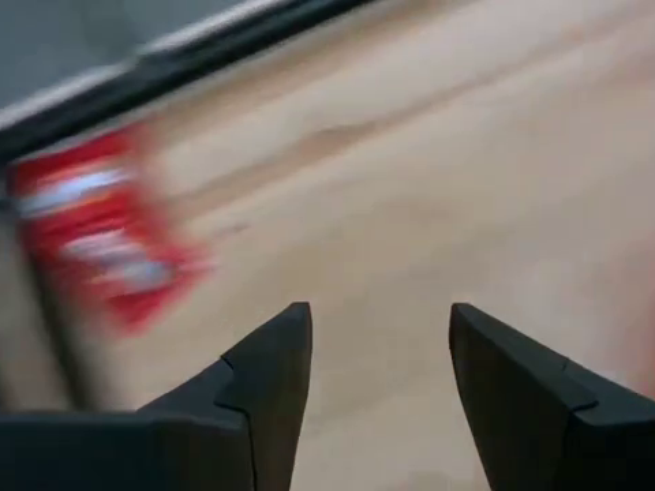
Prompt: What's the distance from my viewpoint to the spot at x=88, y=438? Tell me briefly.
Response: It's about 3.5 cm away.

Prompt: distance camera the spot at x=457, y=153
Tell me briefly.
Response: The depth is 30.5 cm.

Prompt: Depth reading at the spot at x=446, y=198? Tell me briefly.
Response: About 29.9 cm.

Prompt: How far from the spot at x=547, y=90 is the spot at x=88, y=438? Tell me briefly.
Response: Roughly 34.9 cm in a straight line.

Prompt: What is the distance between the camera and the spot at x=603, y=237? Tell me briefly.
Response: It's 28.7 cm away.

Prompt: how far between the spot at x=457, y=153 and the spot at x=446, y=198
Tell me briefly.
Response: 3.4 cm

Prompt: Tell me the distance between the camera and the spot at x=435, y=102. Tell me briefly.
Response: About 31.3 cm from the camera.

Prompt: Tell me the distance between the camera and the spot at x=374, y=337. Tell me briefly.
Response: I'd estimate 28.4 cm.

